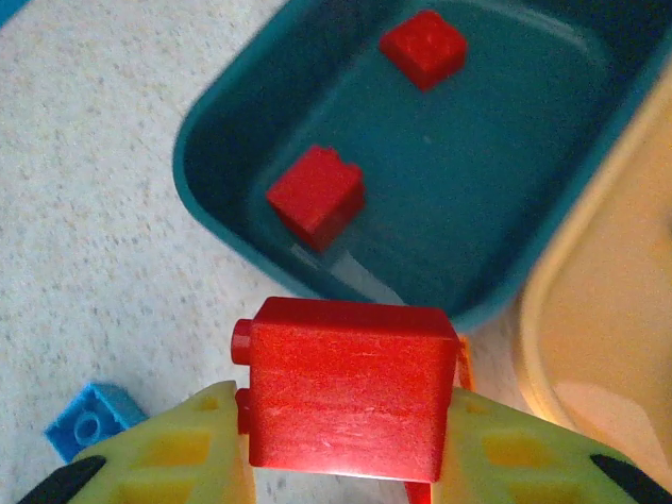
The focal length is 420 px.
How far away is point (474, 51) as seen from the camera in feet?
0.852

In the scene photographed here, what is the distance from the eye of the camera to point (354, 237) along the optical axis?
0.756 feet

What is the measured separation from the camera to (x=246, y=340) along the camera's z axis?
0.266ft

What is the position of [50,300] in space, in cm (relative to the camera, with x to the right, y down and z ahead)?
(-17.2, 2.9, 24.9)

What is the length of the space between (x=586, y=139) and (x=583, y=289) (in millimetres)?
81

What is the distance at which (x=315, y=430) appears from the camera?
0.263 ft

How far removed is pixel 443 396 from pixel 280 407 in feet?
0.103

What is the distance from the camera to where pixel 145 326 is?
0.767ft

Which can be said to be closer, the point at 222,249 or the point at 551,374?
the point at 551,374

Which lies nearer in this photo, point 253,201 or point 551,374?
point 551,374

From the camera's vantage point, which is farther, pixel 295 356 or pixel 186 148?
pixel 186 148

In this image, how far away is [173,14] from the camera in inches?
12.50

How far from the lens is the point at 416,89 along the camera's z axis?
25.7cm

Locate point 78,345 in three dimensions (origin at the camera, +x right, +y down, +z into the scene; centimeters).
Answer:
(-14.8, 5.3, 23.6)

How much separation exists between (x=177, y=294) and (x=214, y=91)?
0.113m

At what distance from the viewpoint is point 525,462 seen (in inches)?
2.79

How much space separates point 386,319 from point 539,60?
0.241 m

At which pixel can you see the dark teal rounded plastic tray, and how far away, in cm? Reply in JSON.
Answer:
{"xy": [200, 156], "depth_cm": 19.9}
